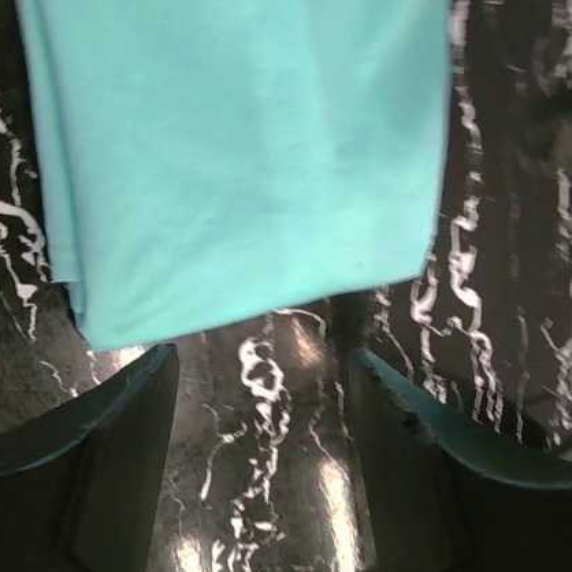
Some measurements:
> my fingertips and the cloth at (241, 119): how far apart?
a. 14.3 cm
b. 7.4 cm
a
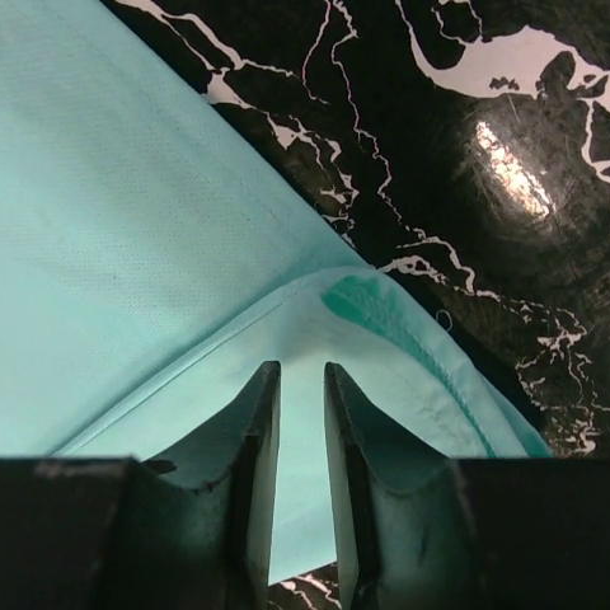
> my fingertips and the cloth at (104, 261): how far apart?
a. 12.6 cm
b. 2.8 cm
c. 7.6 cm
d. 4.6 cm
c
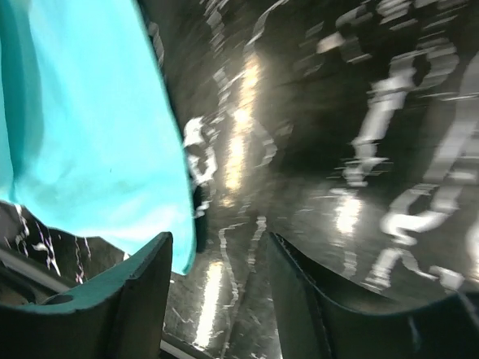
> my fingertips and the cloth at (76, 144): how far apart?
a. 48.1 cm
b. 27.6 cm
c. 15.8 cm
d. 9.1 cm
c
